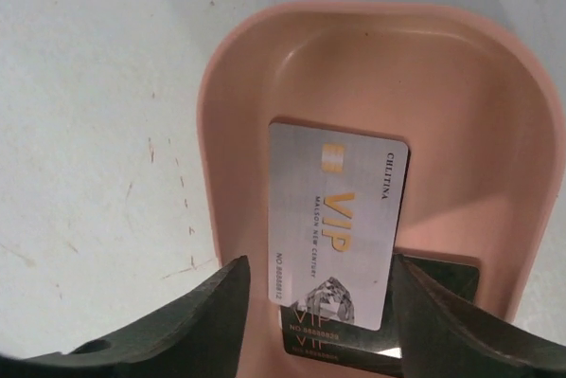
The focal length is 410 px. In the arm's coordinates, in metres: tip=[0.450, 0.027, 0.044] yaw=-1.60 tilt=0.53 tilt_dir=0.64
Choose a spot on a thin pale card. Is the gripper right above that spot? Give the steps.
Thin pale card: at (336, 173)
Where the gripper would land: (339, 238)
Offset right in the picture ≈ -0.002 m
Offset up in the picture ≈ 0.028 m
Picture right, in the arm's axes = (cos(yaw), sin(yaw)) = (cos(-1.60), sin(-1.60)) = (-0.029, -1.000)
Picture up, in the arm's axes = (-sin(yaw), cos(yaw)) = (1.000, -0.029)
Move = offset right × picture right + offset up × picture up = -0.002 × (-0.029, -1.000) + 0.028 × (1.000, -0.029) = (0.028, 0.001) m
Target = tip + move = (0.450, 0.027) + (0.028, 0.001) = (0.478, 0.028) m
Length of the move = √(0.028² + 0.001²) = 0.028 m
Lined up (within 0.02 m)? 0.028 ≥ 0.02, so no
